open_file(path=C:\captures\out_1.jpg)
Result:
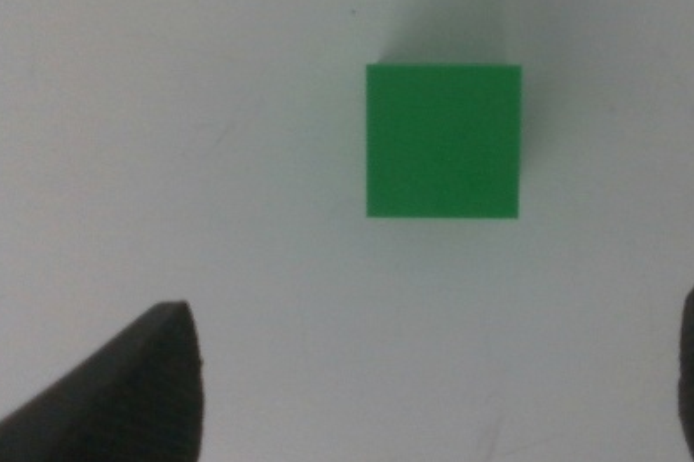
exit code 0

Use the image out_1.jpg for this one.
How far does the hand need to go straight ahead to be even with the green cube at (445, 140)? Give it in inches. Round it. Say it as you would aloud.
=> Five inches.
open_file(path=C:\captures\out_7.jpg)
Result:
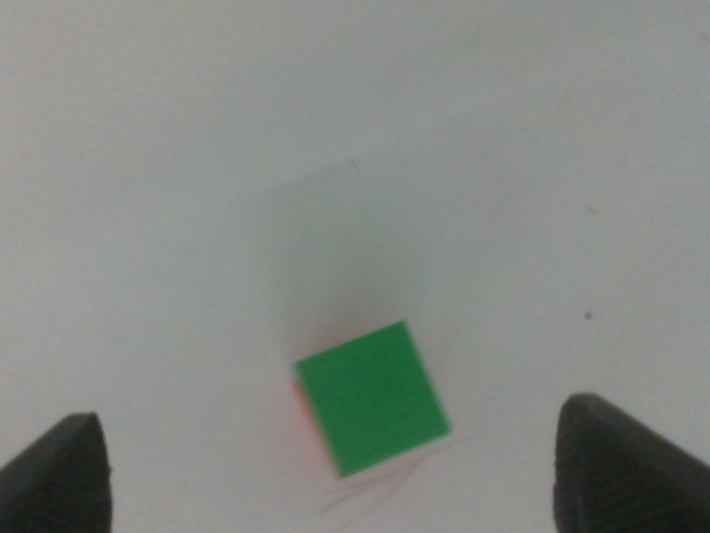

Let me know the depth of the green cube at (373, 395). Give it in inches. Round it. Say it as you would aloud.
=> Eleven inches.
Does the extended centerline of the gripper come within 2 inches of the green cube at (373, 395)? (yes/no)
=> No.
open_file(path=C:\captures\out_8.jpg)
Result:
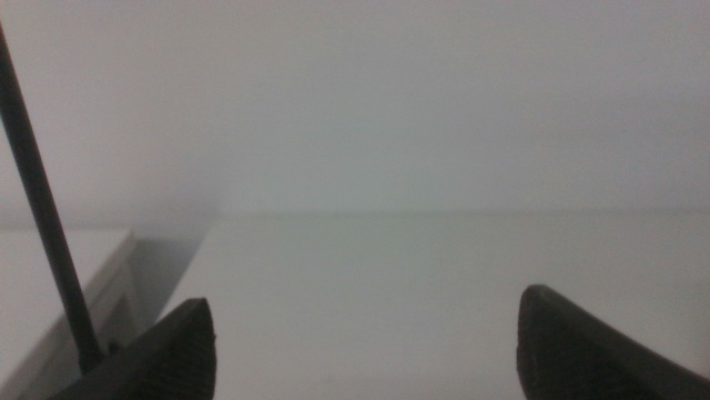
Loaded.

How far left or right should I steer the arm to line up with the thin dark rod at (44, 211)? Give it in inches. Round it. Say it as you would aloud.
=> Ten inches left.
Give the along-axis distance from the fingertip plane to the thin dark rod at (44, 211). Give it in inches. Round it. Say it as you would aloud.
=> Eleven inches.
